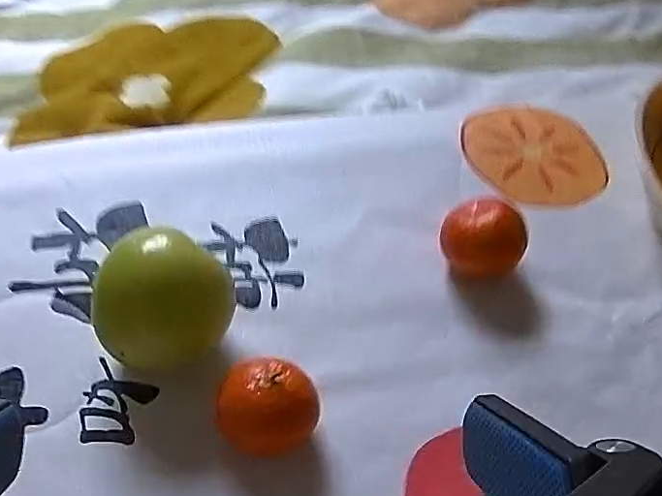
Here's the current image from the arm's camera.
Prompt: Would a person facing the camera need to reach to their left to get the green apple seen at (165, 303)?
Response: No

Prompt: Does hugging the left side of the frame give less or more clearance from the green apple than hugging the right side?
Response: Less

